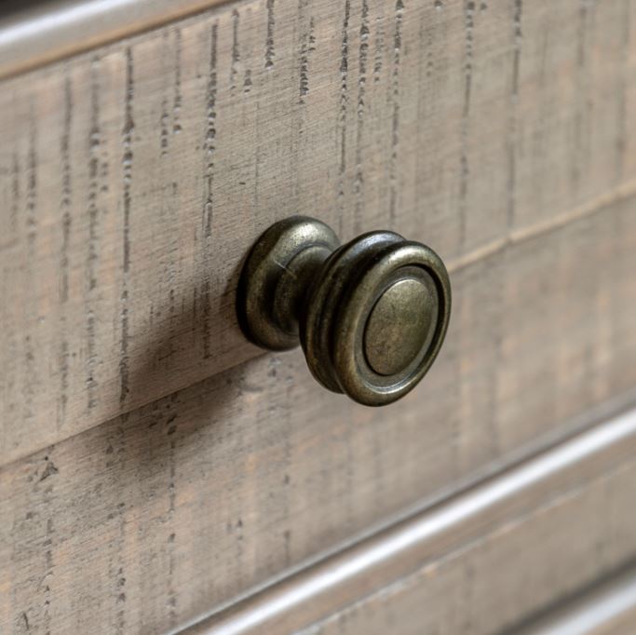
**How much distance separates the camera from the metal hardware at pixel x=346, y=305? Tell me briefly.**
Depth: 12.4 inches.

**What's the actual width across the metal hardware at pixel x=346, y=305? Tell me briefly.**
I'd put it at 1.1 inches.

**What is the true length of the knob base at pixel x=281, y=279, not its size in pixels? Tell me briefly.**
It's about 0.9 inches long.

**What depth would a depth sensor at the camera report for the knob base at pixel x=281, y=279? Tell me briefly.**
It's 13.1 inches away.

